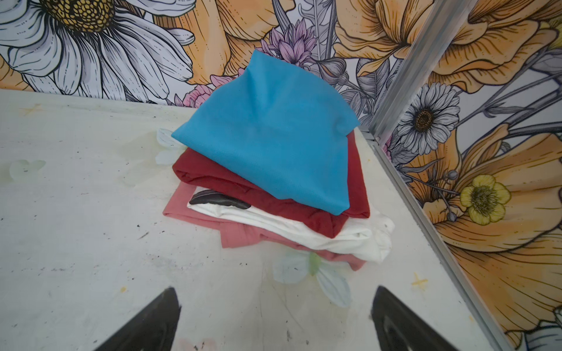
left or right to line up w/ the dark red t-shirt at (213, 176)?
left
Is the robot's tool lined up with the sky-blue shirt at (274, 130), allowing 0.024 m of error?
no
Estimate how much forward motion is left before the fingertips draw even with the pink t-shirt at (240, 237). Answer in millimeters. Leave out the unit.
109
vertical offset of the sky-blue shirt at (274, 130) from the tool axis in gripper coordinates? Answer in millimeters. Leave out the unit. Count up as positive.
40
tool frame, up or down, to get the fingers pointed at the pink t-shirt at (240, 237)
down
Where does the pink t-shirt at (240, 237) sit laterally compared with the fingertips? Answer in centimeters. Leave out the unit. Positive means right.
-3.7
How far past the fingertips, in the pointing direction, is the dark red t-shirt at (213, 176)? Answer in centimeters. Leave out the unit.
13.7
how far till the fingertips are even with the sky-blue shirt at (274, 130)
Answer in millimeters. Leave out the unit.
158
